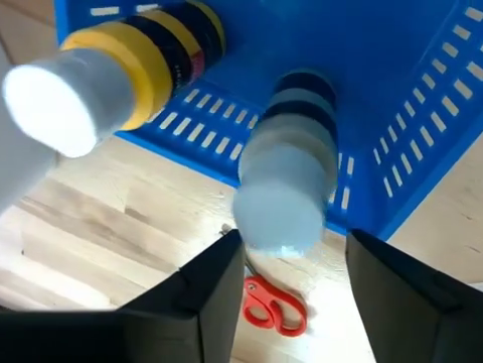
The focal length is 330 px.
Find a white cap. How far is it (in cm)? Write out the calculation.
Location: (67, 92)
Opposite edges: (15, 122), (131, 84)
Size in the image = √((131 − 15)² + (122 − 84)²) = 122 px
Physical size ≈ 3.3 cm
Distance = focal length × physical size / size in the image = 330 × 3.3 / 122 = 8.9 cm
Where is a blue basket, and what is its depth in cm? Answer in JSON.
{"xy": [428, 62], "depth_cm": 14.4}
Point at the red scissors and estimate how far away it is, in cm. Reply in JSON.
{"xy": [267, 296], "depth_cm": 26.5}
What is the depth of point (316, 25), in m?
0.150
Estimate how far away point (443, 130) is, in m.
0.122
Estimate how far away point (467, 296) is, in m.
0.063
